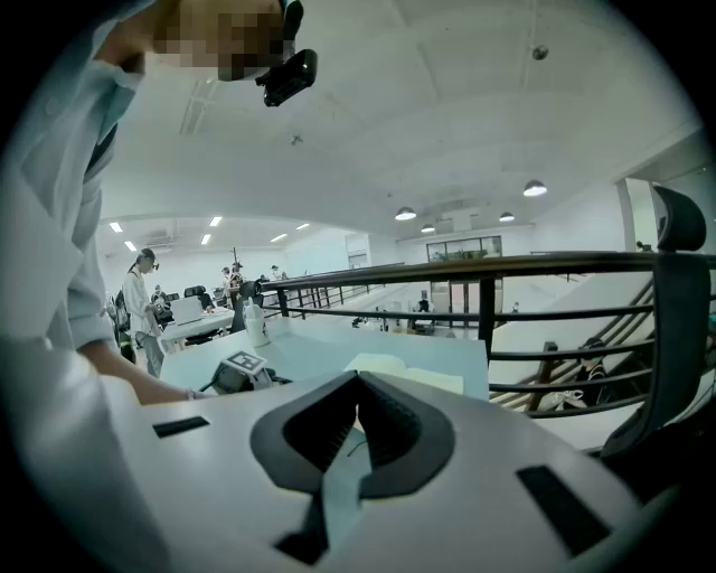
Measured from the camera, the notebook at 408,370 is 413 millimetres away.
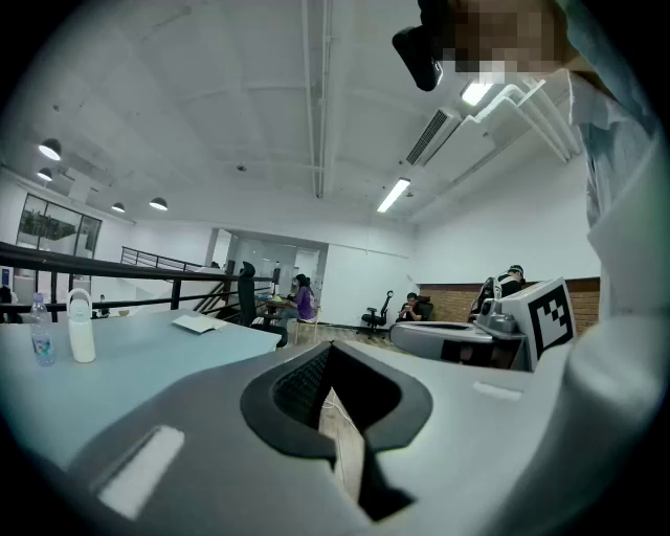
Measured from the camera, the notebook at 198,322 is 775 millimetres away.
